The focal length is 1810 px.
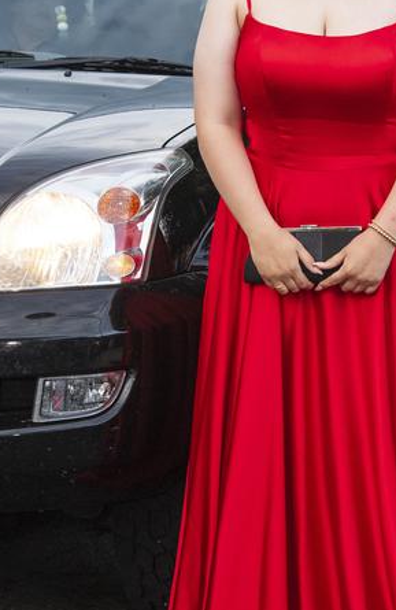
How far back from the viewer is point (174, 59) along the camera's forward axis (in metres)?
4.80

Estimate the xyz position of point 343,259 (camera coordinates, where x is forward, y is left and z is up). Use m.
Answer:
(3.63, -0.29, 0.09)

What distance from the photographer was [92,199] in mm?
3765

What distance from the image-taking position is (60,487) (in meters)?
3.69

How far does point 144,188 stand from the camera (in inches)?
150

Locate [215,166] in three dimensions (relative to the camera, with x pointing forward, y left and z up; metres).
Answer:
(3.71, -0.04, 0.28)

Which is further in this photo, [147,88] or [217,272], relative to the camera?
[147,88]

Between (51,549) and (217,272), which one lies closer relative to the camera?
(217,272)

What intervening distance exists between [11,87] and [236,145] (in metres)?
0.90

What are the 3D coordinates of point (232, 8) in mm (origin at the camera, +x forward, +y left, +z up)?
(3758, -72, 617)

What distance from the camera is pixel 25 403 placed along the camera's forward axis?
3.64m

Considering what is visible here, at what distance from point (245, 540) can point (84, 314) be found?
0.55 meters

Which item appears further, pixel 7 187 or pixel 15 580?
pixel 15 580

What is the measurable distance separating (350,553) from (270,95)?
3.05ft

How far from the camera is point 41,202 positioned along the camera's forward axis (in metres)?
3.73

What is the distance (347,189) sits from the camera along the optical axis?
3.70 metres

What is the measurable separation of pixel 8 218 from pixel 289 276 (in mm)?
582

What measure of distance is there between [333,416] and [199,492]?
330 mm

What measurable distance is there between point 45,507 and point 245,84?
3.14 feet

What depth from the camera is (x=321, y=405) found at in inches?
146

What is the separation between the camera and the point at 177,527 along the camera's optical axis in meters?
4.05
